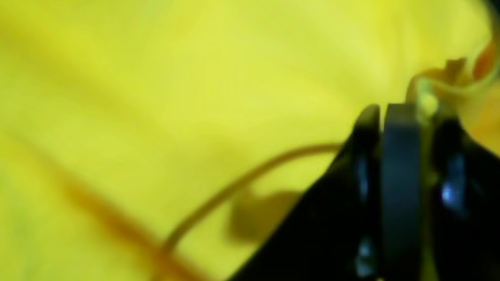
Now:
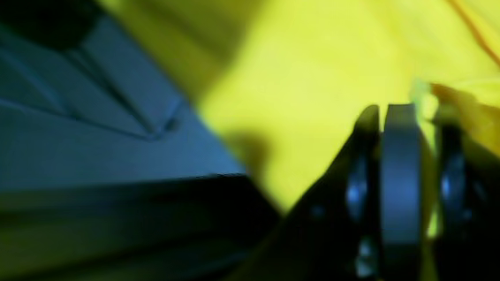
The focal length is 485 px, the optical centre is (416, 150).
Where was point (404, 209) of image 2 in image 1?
moved
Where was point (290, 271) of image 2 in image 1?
on the gripper
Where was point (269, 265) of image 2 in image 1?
on the gripper
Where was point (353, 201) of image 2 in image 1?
on the gripper
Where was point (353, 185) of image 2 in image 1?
on the gripper
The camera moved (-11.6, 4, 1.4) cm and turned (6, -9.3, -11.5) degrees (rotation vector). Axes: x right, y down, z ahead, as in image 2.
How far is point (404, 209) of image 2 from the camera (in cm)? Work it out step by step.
In image 1: it moved, so can't triangulate
Estimated depth ≈ 8.6 cm
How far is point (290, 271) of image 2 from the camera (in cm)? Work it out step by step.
In image 1: it moves with the camera, so can't triangulate
Estimated depth ≈ 6.9 cm
